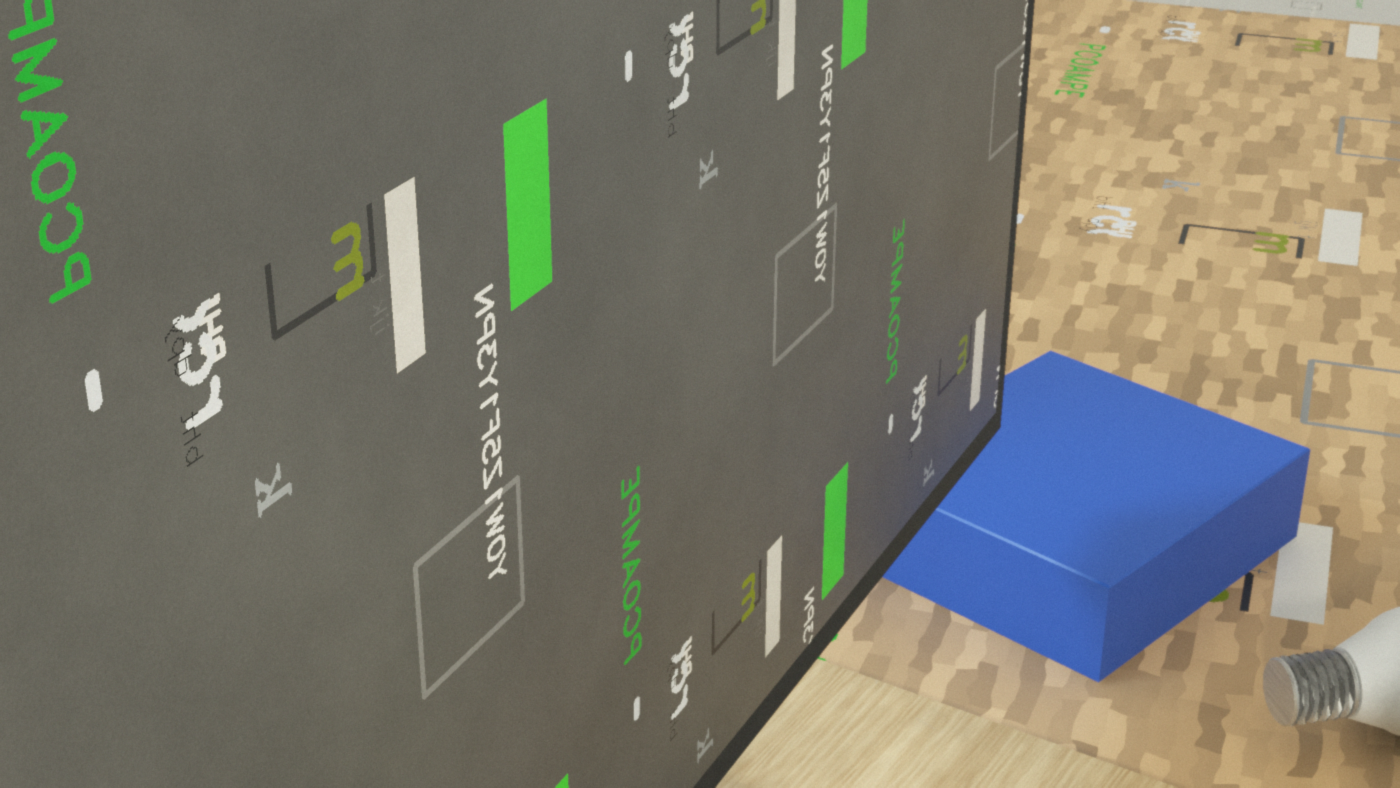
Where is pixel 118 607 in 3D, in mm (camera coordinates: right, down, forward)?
(-93, 34, 336)

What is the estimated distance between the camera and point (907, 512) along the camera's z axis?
704mm

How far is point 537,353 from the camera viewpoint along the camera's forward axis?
444 millimetres

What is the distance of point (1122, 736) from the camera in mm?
775

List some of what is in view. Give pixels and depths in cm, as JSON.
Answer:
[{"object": "box", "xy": [1102, 516], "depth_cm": 82.9}]

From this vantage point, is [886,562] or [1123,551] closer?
[886,562]

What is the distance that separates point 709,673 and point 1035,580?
26.8cm

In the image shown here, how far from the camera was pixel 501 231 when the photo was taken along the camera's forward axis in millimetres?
420

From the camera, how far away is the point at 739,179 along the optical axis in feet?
1.71

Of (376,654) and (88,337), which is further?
(376,654)

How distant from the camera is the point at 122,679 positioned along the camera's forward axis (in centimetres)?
34.1

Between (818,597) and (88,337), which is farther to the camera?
(818,597)

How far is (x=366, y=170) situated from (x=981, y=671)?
0.49m

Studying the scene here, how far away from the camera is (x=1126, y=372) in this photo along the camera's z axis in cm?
103.7

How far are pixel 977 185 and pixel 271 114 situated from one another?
1.274 feet

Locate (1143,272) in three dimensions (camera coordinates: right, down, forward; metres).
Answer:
(0.242, -0.066, 1.143)

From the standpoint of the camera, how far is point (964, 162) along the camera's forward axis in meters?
0.68

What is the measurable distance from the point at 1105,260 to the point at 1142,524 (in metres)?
0.36
